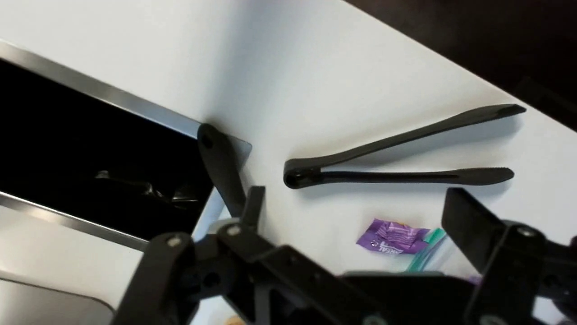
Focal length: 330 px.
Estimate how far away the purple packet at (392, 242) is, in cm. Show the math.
Actual size ≈ 3.7 cm
Opposite edges: (390, 254), (396, 222)
Size in the image = √((396 - 390)² + (254 - 222)²) = 33 px
Distance from the camera = focal length · actual size / size in the image = 330 · 3.7 / 33 = 37.0 cm
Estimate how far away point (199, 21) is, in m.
0.275
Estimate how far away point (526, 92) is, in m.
1.135
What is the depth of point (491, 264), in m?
0.091
